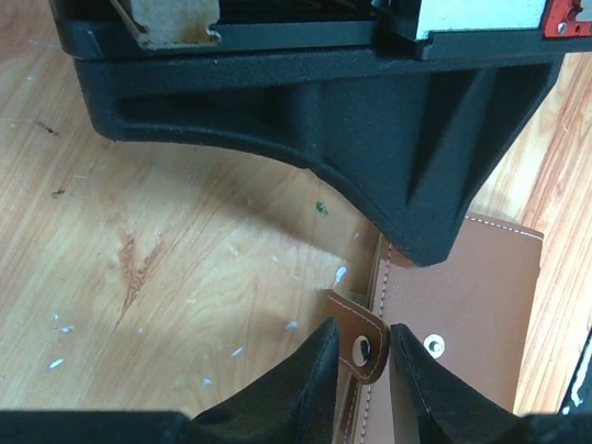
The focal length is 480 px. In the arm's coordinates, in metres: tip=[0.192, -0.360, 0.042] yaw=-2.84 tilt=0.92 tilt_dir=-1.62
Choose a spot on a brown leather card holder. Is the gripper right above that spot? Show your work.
Brown leather card holder: pixel (461, 301)
Where the gripper would land: (361, 326)
Error right in the image: about 0.048 m
Error up in the image: about 0.006 m
Image right, in the arm's axes = (cos(yaw), sin(yaw)) = (cos(-2.84), sin(-2.84)) = (-0.955, -0.297)
Image up, in the arm's axes = (-sin(yaw), cos(yaw)) = (0.297, -0.955)
Move = error right * image right + error up * image up = 0.048 * (-0.955, -0.297) + 0.006 * (0.297, -0.955) = (-0.044, -0.020) m
Goal = tip + move = (0.192, -0.360) + (-0.044, -0.020) = (0.148, -0.380) m
Distance to move = sqrt((-0.044)^2 + (-0.020)^2) = 0.048 m
Lined up (within 0.02 m)? 0.048 >= 0.02, so no
